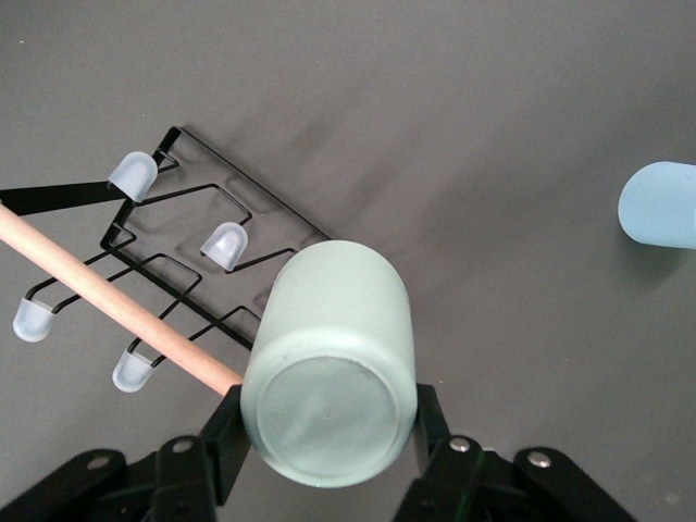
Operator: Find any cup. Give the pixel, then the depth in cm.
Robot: column 332, row 364, 12.5cm
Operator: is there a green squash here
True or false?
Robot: false
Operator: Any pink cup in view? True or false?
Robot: false
